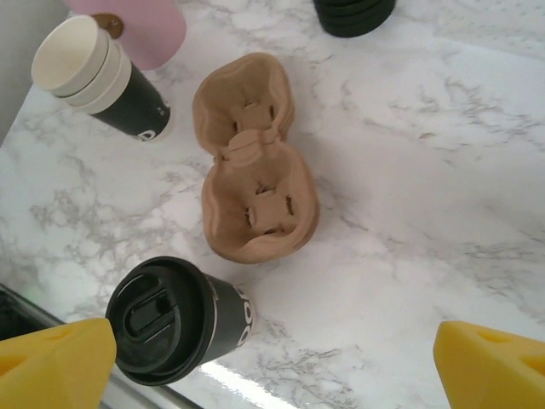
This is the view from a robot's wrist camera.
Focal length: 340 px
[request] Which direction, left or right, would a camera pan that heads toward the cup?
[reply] left
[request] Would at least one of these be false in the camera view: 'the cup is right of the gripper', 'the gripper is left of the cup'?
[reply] yes
